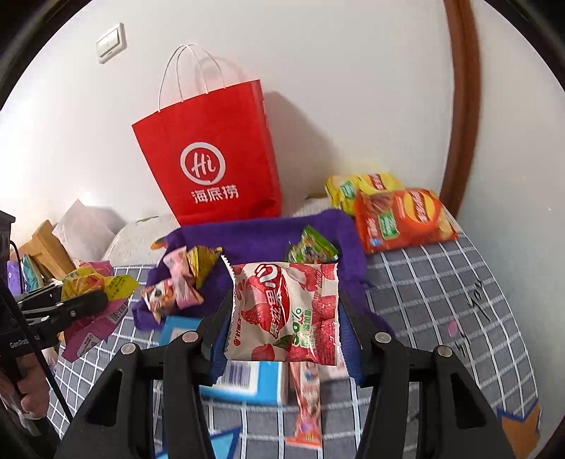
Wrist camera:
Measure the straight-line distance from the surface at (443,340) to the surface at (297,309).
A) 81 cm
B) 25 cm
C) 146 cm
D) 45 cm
B)
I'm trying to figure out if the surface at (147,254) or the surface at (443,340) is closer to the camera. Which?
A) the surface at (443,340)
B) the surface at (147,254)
A)
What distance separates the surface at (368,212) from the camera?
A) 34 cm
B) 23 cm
A)
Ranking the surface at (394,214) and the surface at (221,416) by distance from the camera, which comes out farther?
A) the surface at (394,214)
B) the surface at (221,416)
A)
